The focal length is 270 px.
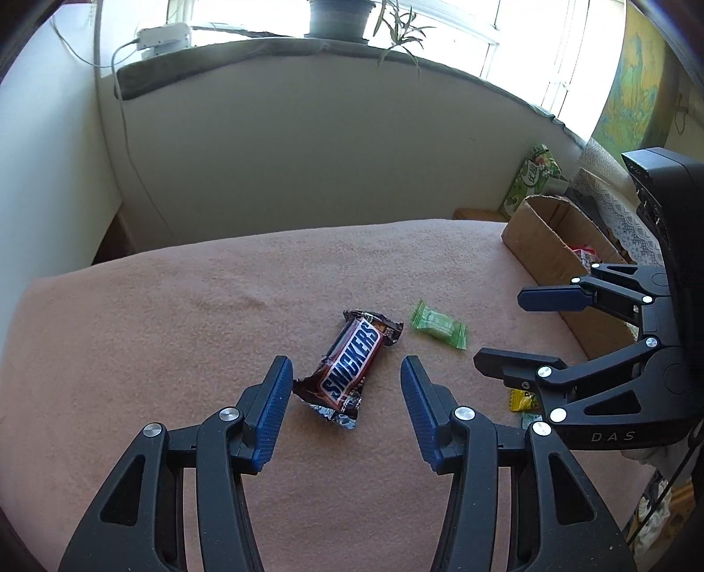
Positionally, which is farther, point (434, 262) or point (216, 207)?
point (216, 207)

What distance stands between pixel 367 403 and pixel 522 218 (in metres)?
0.249

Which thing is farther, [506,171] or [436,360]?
[506,171]

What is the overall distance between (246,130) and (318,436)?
0.553 meters

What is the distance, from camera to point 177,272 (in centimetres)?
19.3

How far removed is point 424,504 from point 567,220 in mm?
420

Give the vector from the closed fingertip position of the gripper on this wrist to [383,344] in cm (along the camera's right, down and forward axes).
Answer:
(2.4, 0.0, 4.4)

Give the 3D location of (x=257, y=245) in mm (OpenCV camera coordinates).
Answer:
(-78, -41, 224)

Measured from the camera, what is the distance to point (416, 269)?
23.3 cm

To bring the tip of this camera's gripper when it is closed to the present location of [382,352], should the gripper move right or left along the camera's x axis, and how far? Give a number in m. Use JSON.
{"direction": "right", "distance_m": 0.024}

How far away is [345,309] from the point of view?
19.5cm

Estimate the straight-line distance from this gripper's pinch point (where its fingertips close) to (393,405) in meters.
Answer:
0.052

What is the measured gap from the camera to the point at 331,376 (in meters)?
0.144

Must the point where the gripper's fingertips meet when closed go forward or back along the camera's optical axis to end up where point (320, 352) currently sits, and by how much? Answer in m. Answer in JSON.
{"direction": "forward", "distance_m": 0.040}

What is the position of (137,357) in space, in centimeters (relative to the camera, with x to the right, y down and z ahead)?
(-14.5, 4.5, 14.3)

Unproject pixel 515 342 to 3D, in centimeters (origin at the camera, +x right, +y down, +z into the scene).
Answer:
(14.3, 4.3, 19.4)

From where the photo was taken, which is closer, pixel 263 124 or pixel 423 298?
pixel 423 298

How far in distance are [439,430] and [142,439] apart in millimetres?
89

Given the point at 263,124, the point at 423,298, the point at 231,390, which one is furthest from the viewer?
the point at 263,124

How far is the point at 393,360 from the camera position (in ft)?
0.573

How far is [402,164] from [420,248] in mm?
485

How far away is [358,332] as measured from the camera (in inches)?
6.46

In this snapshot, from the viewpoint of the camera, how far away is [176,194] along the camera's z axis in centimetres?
50.2

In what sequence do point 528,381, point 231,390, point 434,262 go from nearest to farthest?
point 528,381, point 231,390, point 434,262

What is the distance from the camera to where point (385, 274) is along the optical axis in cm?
22.3

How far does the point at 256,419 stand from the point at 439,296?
0.182 metres

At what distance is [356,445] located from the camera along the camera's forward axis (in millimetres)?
137
